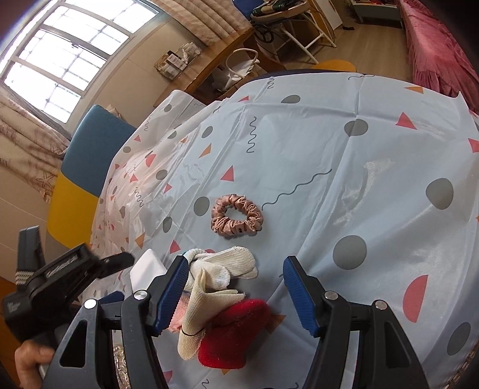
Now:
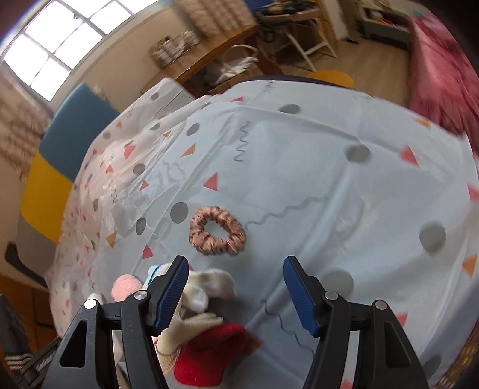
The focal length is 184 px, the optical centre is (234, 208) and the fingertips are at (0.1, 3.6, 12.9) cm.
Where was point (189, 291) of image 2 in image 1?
[212, 270]
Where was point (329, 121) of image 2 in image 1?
[327, 104]
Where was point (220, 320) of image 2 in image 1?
[242, 296]
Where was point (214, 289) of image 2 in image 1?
[235, 266]
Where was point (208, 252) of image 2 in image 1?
[229, 235]
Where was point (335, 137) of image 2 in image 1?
[334, 117]
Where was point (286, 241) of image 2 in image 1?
[299, 215]
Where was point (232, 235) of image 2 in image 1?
[249, 216]
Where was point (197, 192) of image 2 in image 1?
[216, 186]
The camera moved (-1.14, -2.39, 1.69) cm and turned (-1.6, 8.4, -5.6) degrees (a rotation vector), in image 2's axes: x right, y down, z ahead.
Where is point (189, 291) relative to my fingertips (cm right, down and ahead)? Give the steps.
Same point in image 1: (212, 270)
Lens distortion: too large to triangulate
Depth ≈ 15.5 cm
Right of the camera ≈ -4.2 cm
Down from the camera ≈ 7.6 cm
From the fingertips = (right, down, depth) - fingertips = (-4.2, 7.6, 15.5) - (0.1, 3.6, 12.9) = (-4.3, 4.0, 2.6) cm
If I closed now, would that point be between the fingertips? no
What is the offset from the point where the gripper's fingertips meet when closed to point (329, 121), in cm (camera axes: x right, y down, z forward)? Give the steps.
Same point in image 1: (327, 104)
Lens distortion: too large to triangulate
Depth ≈ 19.0 cm
Right of the camera ≈ 11.9 cm
Down from the camera ≈ -11.0 cm
From the fingertips = (right, down, depth) - fingertips = (11.9, -11.0, 19.0) - (0.1, 3.6, 12.9) = (11.8, -14.6, 6.1) cm
If I closed now, would that point be between the fingertips? no
